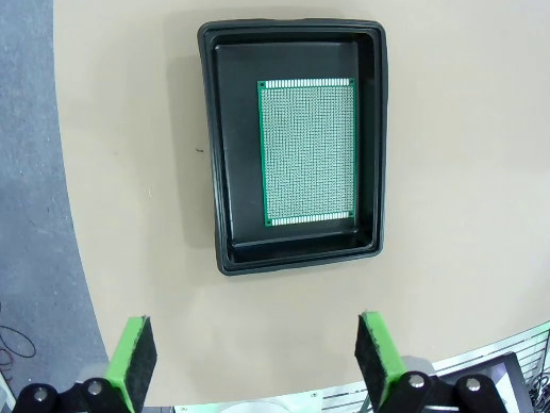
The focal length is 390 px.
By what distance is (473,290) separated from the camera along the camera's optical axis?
399 mm

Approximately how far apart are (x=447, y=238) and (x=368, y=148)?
14.5 centimetres

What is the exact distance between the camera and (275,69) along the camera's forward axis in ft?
0.92

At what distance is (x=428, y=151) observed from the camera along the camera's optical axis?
1.087 ft

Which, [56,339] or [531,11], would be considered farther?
[56,339]

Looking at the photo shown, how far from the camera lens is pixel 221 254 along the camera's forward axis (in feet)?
0.95

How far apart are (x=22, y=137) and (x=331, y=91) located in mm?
1108

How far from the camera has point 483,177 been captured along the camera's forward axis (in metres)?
0.35

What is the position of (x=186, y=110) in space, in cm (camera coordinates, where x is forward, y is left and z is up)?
(28.1, 6.7, 7.4)

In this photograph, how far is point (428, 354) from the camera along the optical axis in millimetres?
418

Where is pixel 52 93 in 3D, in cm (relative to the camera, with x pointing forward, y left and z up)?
(99.2, 67.0, 34.5)

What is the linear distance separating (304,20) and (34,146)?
1101 mm

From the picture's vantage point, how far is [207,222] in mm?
313

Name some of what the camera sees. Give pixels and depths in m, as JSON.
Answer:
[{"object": "flat BCB", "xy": [306, 152], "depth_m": 0.308}]

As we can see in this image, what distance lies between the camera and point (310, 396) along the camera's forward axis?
0.57m

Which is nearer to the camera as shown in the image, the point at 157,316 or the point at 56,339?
the point at 157,316

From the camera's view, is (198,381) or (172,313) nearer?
(172,313)

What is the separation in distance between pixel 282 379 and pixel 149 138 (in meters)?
0.28
